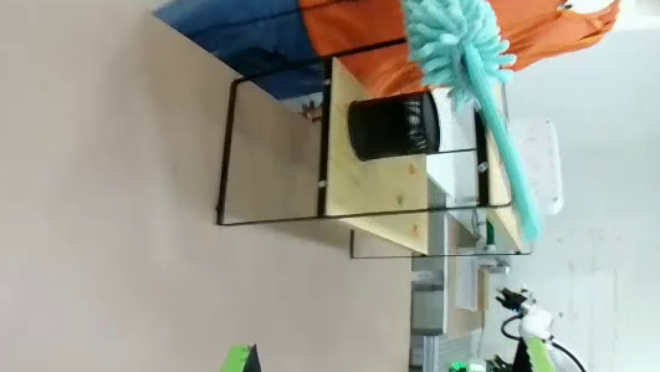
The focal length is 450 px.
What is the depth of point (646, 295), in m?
2.779
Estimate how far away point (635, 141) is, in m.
2.888
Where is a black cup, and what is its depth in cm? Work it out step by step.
Location: (389, 127)
Edges: (350, 132), (437, 121)
Size in the image = √((437 - 350)² + (132 - 121)²) = 88 px
Real size ≈ 11.2 cm
Depth = focal length · real size / size in the image = 450 · 11.2 / 88 = 57.3 cm
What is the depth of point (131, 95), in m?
0.449
